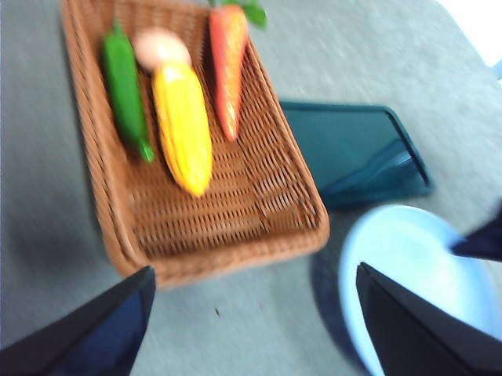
Question: How far does the carrot @ [228, 63] sit from the yellow corn @ [182, 129]? Tell me briefly.
Answer: I'd say 11.3 cm.

Question: The green vegetable width? Tell me briefly.
Answer: Something like 2.8 cm.

Question: What's the as-the-crow-flies distance from the plate @ [408, 267] to the dark flat tray @ [353, 150]? Tell me briefly.
Answer: That's roughly 17.4 cm.

Question: what is distance between the green vegetable @ [126, 87] and the brown wicker basket @ [236, 227]
Tell me briefly.
Answer: About 16.9 cm, straight-line.

Question: Of the green vegetable and the dark flat tray, which sits deeper in the scene? Tell me briefly.
Answer: I think the dark flat tray.

Question: So how far away from us is the carrot in this picture? Tell me briefly.
Answer: Maybe 38.9 cm.

